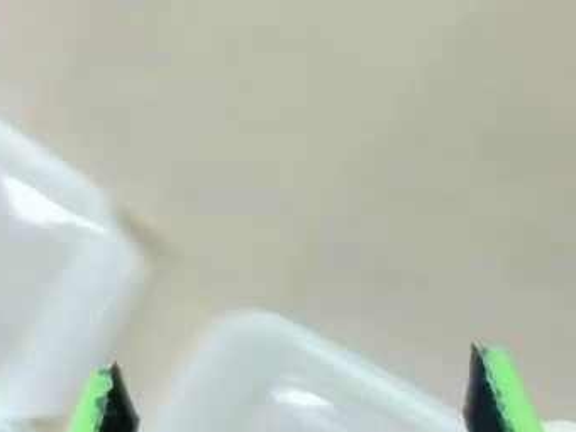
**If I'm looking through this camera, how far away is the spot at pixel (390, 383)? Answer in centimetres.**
~42.5 cm

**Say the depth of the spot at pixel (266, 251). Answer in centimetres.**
~48.9 cm

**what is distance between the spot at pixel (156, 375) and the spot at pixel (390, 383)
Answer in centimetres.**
~18.5 cm

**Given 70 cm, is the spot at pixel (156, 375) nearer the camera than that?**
yes

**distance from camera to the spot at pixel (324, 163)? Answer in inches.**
~19.9 in

